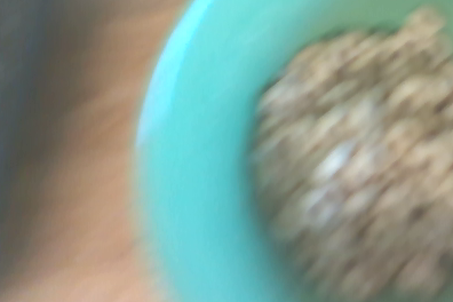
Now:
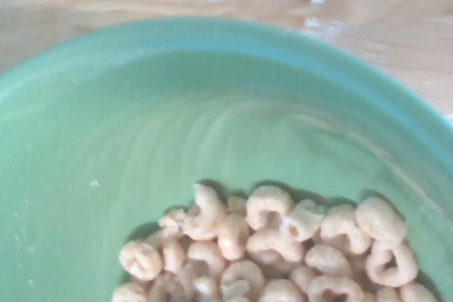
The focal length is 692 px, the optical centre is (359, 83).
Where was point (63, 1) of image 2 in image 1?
out of view
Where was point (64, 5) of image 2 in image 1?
out of view
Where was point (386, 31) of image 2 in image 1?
out of view
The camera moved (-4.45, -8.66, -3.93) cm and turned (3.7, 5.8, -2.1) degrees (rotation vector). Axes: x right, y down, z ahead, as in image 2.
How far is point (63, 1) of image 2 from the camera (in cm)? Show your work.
In image 1: out of view, so can't triangulate
Estimated depth ~ 31.9 cm
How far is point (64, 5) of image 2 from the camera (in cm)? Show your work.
In image 1: out of view, so can't triangulate
Estimated depth ~ 31.9 cm
